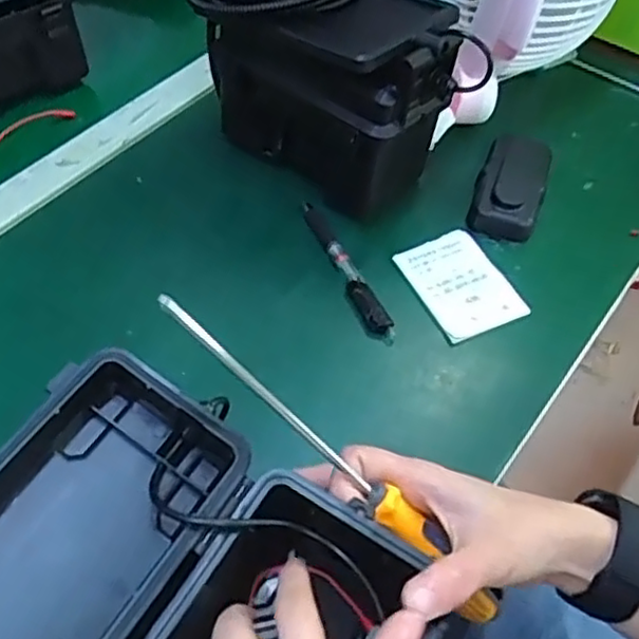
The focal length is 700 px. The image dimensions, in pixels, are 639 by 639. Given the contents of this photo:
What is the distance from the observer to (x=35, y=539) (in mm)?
343

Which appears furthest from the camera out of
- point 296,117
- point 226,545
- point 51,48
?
point 51,48

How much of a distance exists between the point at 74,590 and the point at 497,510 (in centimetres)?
20.9

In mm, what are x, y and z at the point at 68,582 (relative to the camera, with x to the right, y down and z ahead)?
(-121, 126, 336)

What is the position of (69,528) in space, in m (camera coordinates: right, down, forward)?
(-0.126, 0.104, 0.349)

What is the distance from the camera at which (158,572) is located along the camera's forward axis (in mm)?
324

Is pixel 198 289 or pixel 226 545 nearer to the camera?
pixel 226 545

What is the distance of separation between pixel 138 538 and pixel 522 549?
18.9 centimetres

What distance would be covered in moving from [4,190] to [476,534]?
45.0cm

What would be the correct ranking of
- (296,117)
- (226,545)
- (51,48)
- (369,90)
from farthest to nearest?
1. (51,48)
2. (296,117)
3. (369,90)
4. (226,545)

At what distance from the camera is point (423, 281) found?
1.726 feet

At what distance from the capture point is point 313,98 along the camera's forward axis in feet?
1.625

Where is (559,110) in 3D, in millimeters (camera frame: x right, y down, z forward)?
(216, -191, 639)

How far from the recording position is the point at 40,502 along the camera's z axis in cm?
35.2

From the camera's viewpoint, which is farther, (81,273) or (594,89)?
(594,89)

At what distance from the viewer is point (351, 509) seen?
0.346m

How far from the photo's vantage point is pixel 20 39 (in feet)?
1.923

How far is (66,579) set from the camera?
336 millimetres

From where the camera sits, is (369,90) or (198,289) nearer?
(369,90)

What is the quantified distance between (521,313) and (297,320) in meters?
0.161

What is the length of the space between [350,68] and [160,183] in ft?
0.671

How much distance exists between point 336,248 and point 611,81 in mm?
338

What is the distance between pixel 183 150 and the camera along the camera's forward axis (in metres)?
0.586
